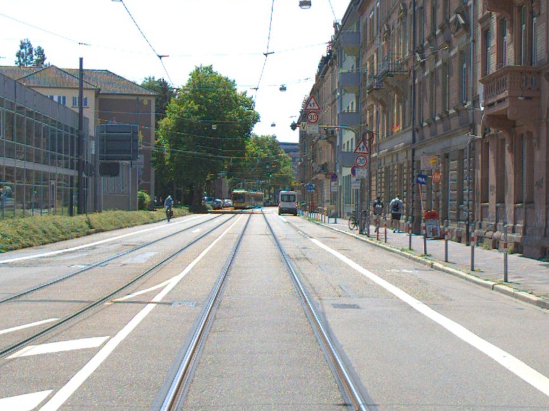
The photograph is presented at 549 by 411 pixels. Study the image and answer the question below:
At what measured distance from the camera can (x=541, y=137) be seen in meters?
25.8

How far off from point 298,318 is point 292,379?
14.1ft

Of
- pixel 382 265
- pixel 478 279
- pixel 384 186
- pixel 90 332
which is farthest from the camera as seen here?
pixel 384 186

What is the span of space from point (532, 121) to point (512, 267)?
531cm

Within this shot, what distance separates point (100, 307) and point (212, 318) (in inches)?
71.9

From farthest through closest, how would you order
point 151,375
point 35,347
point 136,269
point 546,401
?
point 136,269 > point 35,347 > point 151,375 > point 546,401

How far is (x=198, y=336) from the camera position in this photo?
11.1 meters

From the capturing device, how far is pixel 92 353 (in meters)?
9.64

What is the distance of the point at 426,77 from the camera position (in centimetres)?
4318

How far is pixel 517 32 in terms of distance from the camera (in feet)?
93.1

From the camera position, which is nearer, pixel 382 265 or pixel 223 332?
pixel 223 332

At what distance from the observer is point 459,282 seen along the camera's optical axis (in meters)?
19.6

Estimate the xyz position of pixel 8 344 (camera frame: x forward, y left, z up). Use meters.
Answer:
(10.23, 2.76, -1.38)

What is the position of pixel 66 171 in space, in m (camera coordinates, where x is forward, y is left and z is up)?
(64.48, 13.62, 2.12)

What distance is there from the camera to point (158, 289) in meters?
16.7

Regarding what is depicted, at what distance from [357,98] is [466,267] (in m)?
52.8

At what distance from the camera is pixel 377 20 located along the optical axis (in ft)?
202

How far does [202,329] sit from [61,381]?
366 cm

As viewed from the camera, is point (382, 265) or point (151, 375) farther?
point (382, 265)

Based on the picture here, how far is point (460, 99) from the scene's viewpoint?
36355 millimetres

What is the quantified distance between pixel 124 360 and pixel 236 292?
720 cm

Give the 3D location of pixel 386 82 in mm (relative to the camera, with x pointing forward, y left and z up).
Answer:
(50959, -5841, 6120)

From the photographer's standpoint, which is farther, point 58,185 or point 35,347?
point 58,185
